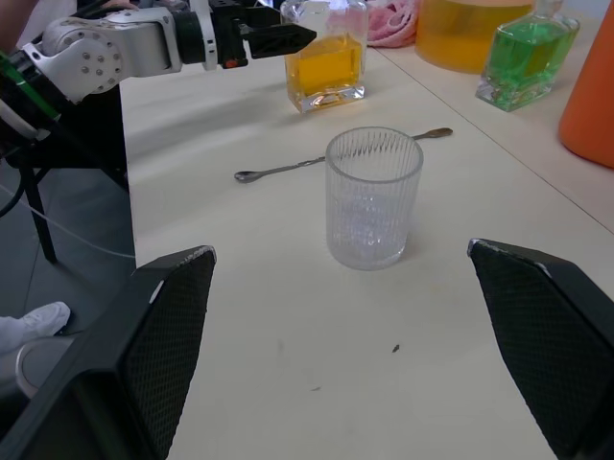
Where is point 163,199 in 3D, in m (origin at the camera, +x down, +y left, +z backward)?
(-0.027, 0.142, -0.371)

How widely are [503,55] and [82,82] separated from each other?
0.451 metres

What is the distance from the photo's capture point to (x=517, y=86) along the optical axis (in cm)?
44.1

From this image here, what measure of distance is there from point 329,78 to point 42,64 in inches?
11.41

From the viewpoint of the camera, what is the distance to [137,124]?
0.471 meters

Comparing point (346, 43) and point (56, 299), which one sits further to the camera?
point (56, 299)

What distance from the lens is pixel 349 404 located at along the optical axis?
233mm

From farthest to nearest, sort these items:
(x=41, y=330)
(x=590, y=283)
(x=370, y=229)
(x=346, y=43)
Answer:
(x=41, y=330) → (x=346, y=43) → (x=370, y=229) → (x=590, y=283)

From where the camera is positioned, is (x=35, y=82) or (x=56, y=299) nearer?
(x=35, y=82)

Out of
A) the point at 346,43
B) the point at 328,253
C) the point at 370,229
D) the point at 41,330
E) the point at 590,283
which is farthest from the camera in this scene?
the point at 41,330

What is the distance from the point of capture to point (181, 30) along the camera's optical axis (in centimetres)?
36.2

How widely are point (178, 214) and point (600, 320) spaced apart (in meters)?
0.341

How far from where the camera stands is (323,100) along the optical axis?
0.471m

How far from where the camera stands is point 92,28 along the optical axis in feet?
1.078

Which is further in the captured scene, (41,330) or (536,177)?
(41,330)

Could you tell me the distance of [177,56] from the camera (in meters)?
0.376

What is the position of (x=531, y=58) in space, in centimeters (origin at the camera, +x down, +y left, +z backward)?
(-19.1, -25.5, -42.2)

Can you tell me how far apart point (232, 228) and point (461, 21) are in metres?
0.418

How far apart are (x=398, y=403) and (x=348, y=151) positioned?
0.175m

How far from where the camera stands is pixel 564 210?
342 mm

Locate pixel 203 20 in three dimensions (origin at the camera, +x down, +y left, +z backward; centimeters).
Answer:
(-20.0, 10.0, -36.2)

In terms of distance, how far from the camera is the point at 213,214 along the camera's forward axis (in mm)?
354

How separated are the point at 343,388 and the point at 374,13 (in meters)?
0.605
